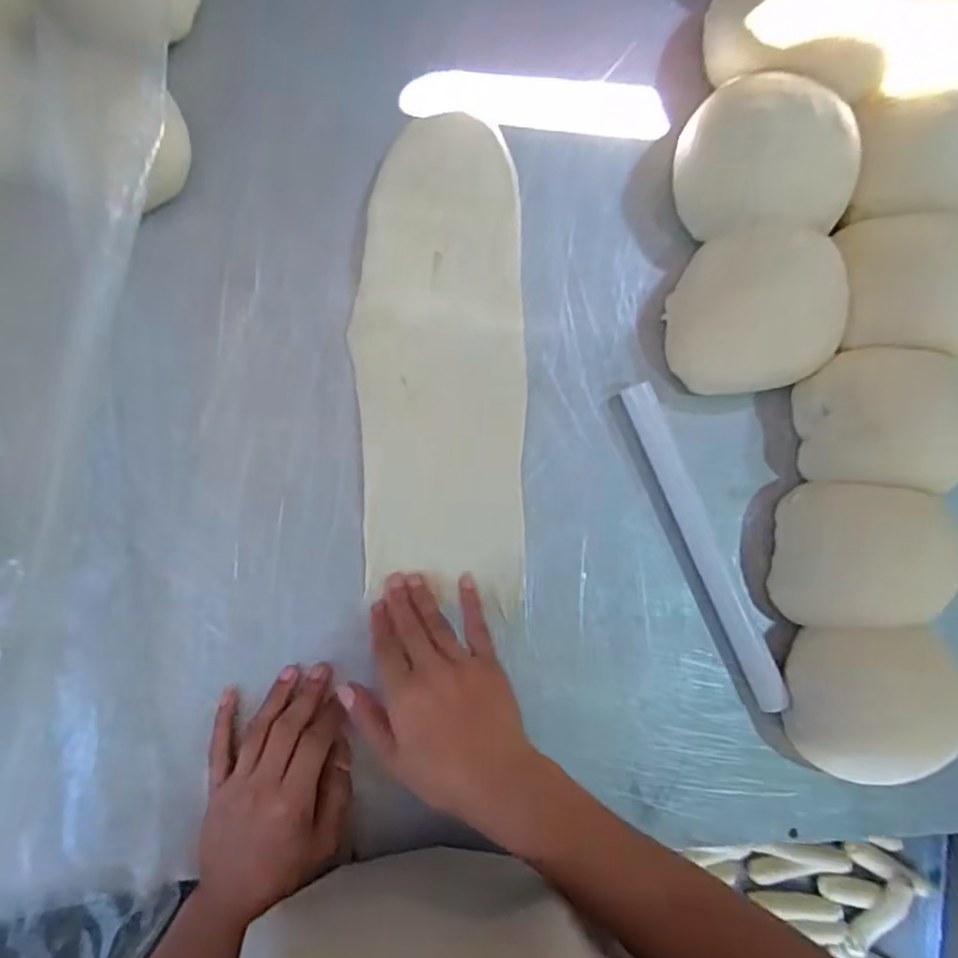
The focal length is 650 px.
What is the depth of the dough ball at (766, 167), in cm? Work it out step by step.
Edges: (673, 157), (861, 157)
True size ≈ 12.9 cm
Size in the image = 861 - 673 = 188 px
Depth = focal length * true size / size in the image = 650 * 12.9 / 188 = 44.6 cm
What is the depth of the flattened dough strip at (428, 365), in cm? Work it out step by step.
Edges: (447, 114), (447, 603)
True size ≈ 34.5 cm
Size in the image = 603 - 114 = 489 px
Depth = focal length * true size / size in the image = 650 * 34.5 / 489 = 45.9 cm
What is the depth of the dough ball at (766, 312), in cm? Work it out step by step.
Edges: (664, 309), (849, 309)
True size ≈ 13.2 cm
Size in the image = 849 - 664 = 185 px
Depth = focal length * true size / size in the image = 650 * 13.2 / 185 = 46.4 cm
